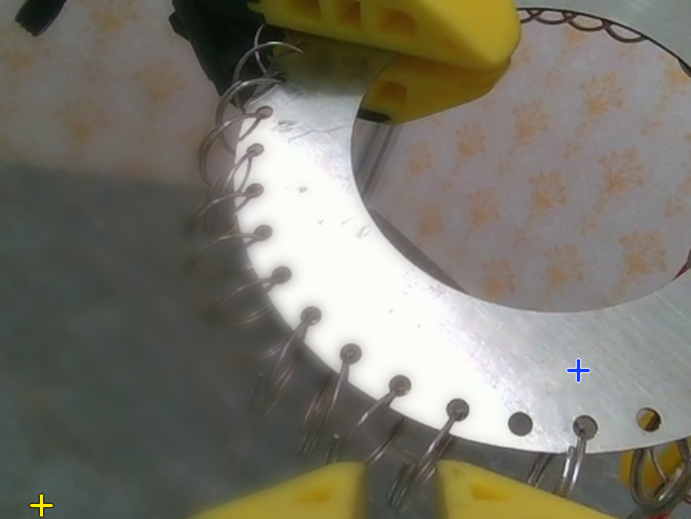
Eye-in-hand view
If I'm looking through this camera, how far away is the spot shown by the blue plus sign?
The picture puts the spot shown by the blue plus sign at a depth of 0.108 m.
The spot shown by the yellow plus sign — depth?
The spot shown by the yellow plus sign lies at roughly 0.316 m from the camera.
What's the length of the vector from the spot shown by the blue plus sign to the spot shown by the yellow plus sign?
The distance separating the spot shown by the blue plus sign and the spot shown by the yellow plus sign is roughly 0.302 m.
